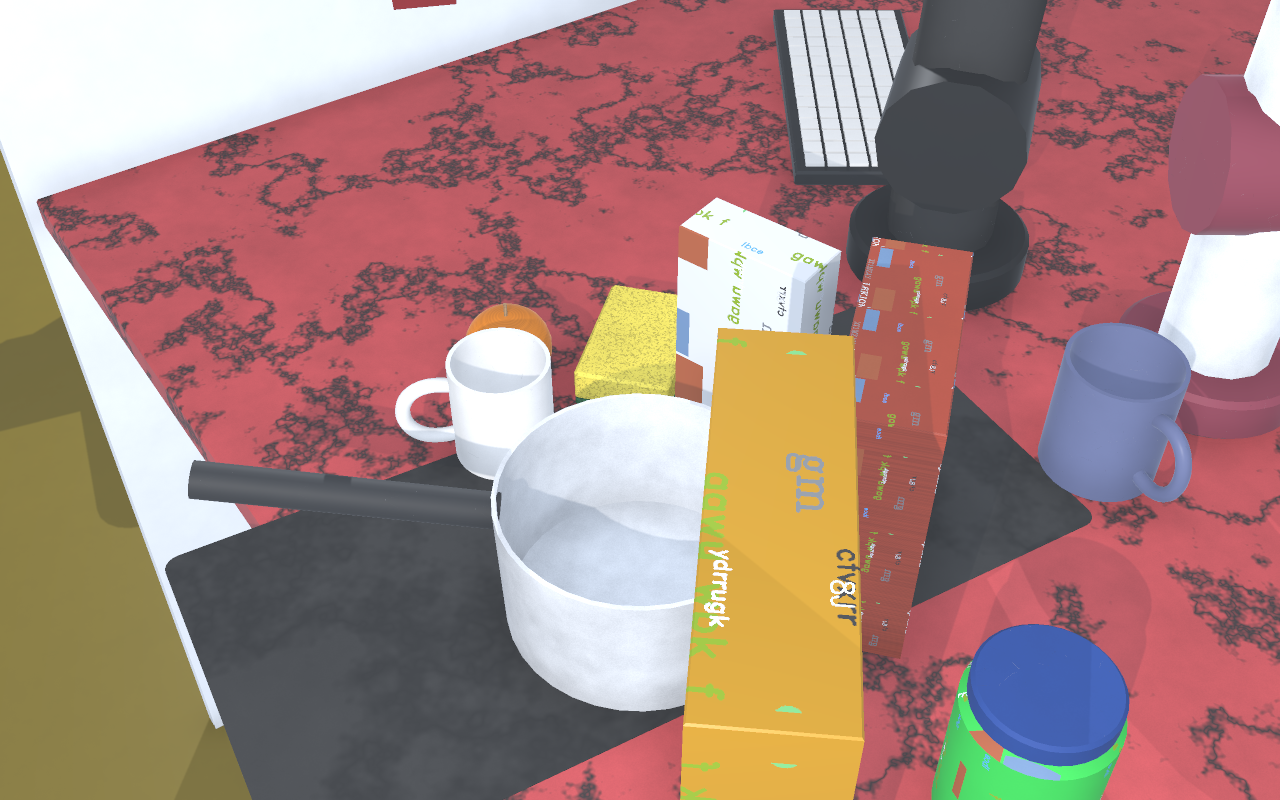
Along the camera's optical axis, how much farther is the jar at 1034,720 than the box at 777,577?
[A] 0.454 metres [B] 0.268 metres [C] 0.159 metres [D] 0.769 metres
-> C
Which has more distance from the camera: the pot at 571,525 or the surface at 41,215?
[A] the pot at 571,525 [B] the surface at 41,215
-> B
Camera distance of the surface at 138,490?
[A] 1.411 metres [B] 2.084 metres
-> A
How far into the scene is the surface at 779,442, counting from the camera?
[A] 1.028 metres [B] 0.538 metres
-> B
